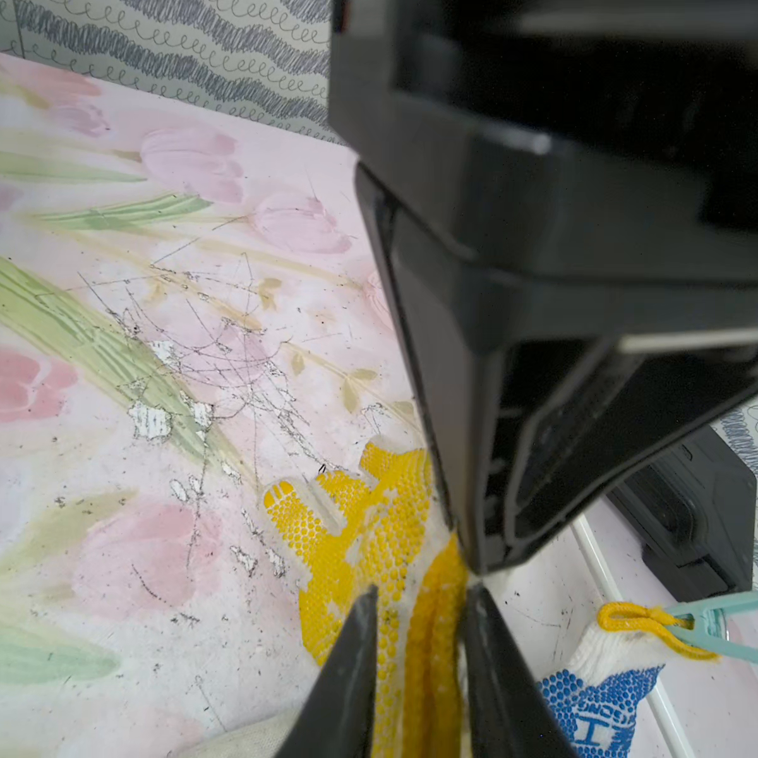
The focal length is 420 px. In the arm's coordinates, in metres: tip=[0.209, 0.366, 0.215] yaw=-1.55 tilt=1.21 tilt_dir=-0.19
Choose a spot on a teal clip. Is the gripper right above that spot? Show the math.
Teal clip: pixel (706, 611)
Where the gripper would land: (237, 689)
Error right in the image ≈ 0.204 m
Error up in the image ≈ 0.032 m
Image right, in the arm's axes = (cos(yaw), sin(yaw)) = (cos(-1.55), sin(-1.55)) = (0.021, -1.000)
Image up, in the arm's axes = (-sin(yaw), cos(yaw)) = (1.000, 0.021)
Move = error right · image right + error up · image up = 0.204 · (0.021, -1.000) + 0.032 · (1.000, 0.021) = (0.036, -0.203) m
New position = tip + move = (0.209, 0.366) + (0.036, -0.203) = (0.245, 0.163) m
Distance to move = √(0.036² + (-0.203)²) = 0.206 m
Lined up (within 0.02 m)? 0.206 ≥ 0.02, so no
